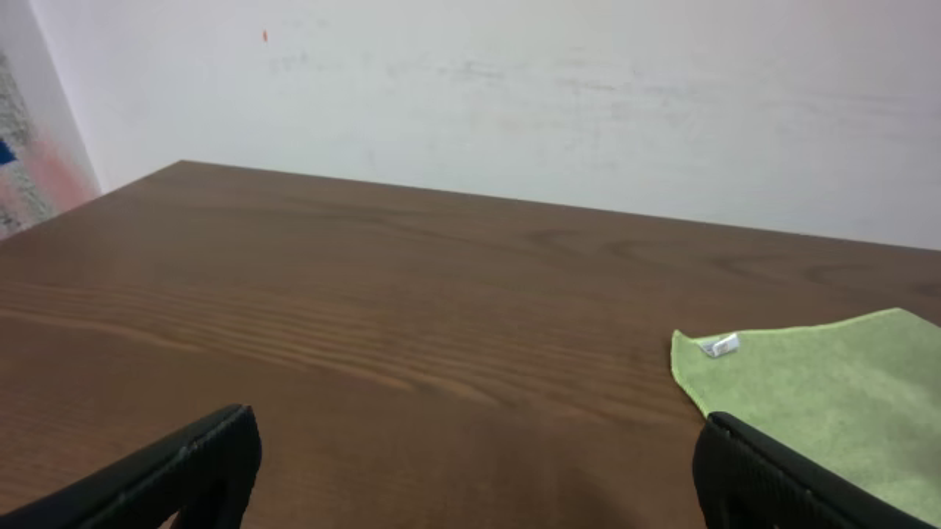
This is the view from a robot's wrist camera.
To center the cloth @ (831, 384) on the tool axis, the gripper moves 10.5 inches right and 6.4 inches down.
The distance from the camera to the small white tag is 15.0 inches.
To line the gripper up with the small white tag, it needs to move 7.7 inches right.
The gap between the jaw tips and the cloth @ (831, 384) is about 14.7 inches.
